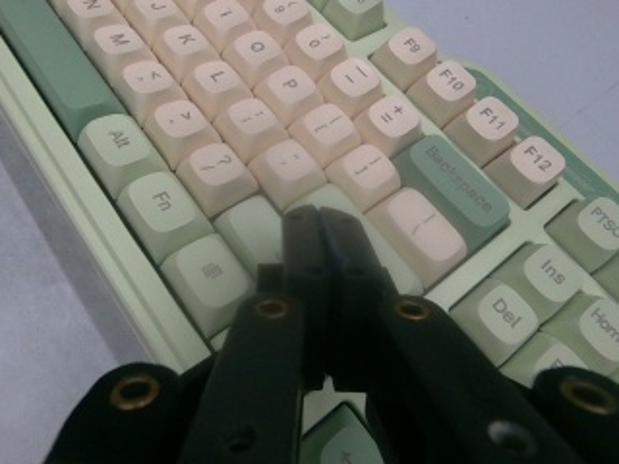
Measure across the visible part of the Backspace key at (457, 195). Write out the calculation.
Physical size ≈ 3.5 cm
Endpoints: (413, 145), (493, 234)
Size in the image = √((493 − 413)² + (234 − 145)²) = 120 px
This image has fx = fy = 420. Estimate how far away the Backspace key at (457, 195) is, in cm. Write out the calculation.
Depth = focal length × physical size ÷ size in the image = 420 × 3.5 ÷ 120 = 12.2 cm
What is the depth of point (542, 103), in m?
0.209
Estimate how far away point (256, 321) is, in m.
0.067
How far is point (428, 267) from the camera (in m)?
0.115
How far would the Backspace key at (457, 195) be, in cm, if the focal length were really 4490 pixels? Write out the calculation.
Depth = focal length × physical size ÷ size in the image = 4490 × 3.5 ÷ 120 = 131.0 cm
